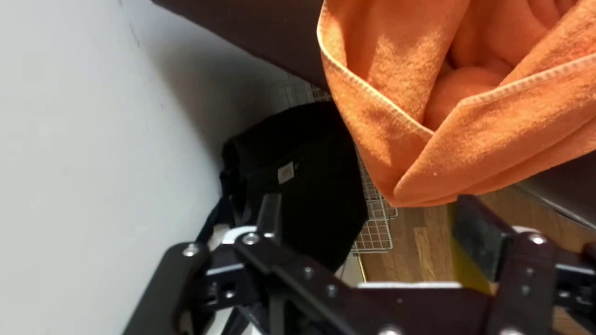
The straight-line distance between the black bag at (302, 196) and the wall at (92, 163) is 430 millimetres.
From the viewpoint of this photo, the black bag at (302, 196) is 771 millimetres away.
By my estimate, the wall at (92, 163) is 452 millimetres from the camera.
